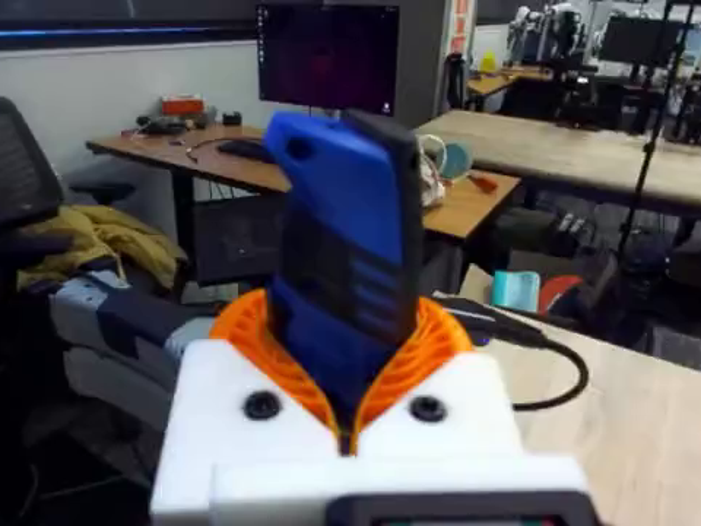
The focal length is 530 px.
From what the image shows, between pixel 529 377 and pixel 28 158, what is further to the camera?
pixel 28 158

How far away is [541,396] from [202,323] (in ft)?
1.506

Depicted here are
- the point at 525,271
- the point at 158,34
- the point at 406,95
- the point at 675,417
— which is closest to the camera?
the point at 675,417

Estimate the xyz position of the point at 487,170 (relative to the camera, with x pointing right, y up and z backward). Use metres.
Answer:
(0.471, 0.322, -1.863)

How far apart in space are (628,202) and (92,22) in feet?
6.081

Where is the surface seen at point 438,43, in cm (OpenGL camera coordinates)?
(35.3, 88.4, -214.7)

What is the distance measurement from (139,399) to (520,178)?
159.6 centimetres

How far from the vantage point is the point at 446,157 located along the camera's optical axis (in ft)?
5.199

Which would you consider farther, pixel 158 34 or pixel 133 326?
pixel 158 34

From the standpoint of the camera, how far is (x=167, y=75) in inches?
79.90

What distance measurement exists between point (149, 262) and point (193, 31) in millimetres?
1035

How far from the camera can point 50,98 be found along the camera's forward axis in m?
1.701

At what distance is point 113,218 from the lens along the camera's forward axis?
62.89 inches

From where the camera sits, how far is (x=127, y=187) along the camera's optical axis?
5.851 ft

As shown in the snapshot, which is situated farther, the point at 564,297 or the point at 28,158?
the point at 28,158

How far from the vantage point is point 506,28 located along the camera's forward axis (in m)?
3.896

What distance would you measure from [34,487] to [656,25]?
4.273 metres

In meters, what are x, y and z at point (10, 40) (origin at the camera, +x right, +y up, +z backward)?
(-1.028, 0.675, -1.571)

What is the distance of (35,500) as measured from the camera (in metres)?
1.498

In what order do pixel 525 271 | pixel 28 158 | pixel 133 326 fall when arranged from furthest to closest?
pixel 28 158, pixel 525 271, pixel 133 326

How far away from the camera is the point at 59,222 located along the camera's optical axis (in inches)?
55.47

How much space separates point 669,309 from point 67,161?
2.395 m

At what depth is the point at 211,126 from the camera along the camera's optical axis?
202.5 cm
